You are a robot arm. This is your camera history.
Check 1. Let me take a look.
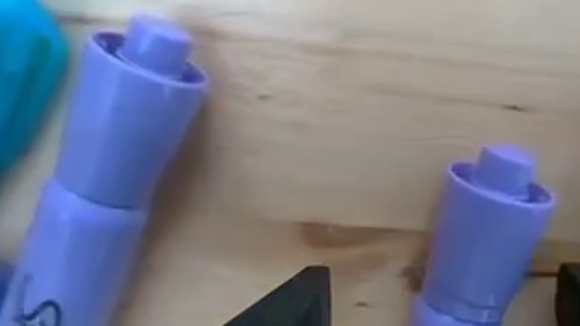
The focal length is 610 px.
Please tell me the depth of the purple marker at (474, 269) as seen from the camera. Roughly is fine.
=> 10 cm
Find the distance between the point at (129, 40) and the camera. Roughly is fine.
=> 10 cm
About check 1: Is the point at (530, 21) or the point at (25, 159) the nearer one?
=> the point at (530, 21)
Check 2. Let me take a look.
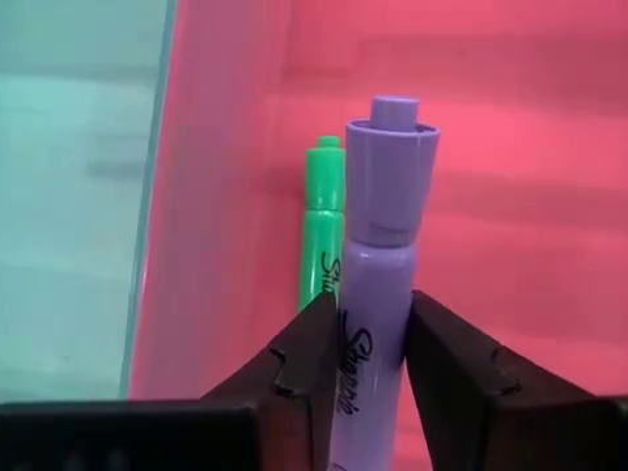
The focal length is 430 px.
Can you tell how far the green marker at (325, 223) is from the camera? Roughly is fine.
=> 16 cm
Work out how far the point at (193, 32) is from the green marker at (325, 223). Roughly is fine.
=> 10 cm
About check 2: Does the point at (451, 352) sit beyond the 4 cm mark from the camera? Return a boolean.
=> true
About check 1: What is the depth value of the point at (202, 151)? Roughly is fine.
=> 11 cm
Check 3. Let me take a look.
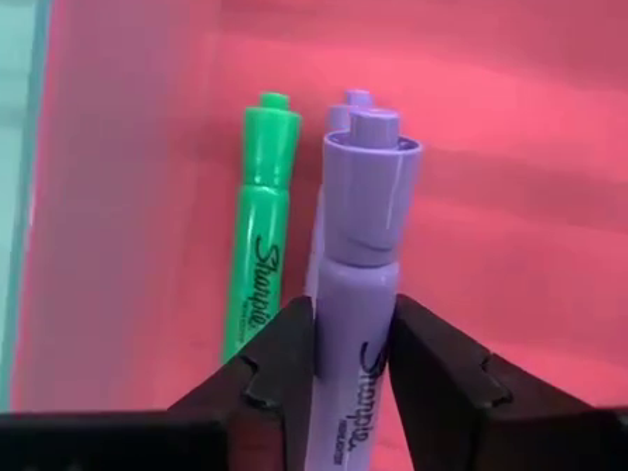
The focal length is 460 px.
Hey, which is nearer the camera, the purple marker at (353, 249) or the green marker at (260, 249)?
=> the purple marker
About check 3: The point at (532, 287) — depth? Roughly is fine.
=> 15 cm
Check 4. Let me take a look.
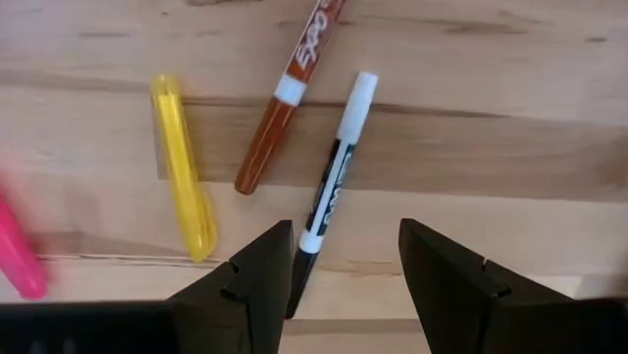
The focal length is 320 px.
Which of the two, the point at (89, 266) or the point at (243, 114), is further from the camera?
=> the point at (89, 266)
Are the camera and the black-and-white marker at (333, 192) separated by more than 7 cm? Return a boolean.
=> true
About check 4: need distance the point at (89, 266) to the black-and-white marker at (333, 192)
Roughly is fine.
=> 13 cm
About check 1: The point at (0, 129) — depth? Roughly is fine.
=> 11 cm
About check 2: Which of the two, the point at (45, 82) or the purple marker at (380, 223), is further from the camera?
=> the point at (45, 82)
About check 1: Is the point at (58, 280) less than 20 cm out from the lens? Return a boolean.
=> true
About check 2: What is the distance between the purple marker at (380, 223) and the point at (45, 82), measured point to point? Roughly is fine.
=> 19 cm
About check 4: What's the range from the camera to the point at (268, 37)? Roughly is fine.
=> 13 cm
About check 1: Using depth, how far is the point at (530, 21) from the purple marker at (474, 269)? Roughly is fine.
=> 4 cm
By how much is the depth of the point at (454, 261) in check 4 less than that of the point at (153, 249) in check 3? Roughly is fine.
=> 9 cm
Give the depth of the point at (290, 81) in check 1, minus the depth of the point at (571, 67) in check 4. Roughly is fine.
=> -4 cm
